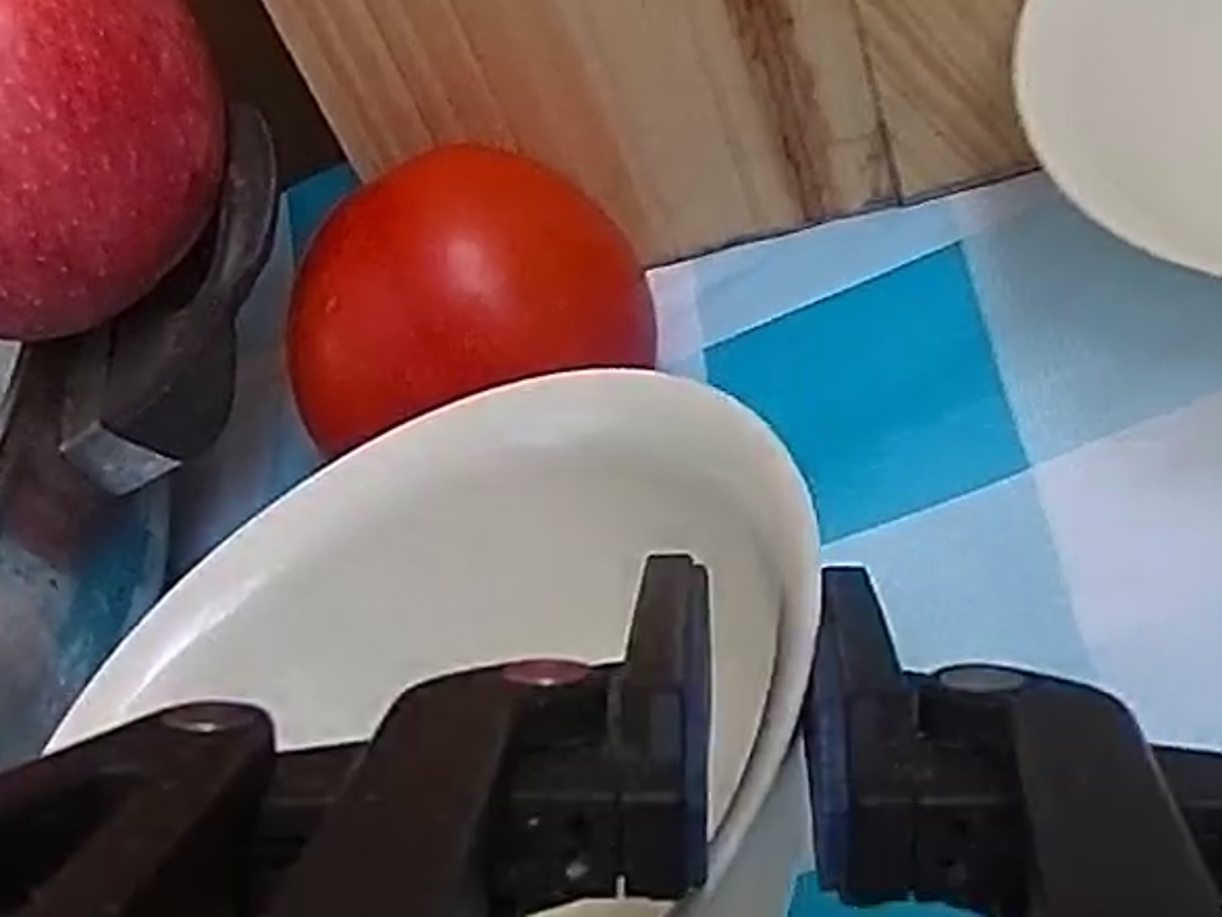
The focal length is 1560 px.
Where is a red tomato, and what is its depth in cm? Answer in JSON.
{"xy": [462, 273], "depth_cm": 27.2}
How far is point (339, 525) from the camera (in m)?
0.186
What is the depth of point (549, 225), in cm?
28.1
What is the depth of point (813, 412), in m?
0.285
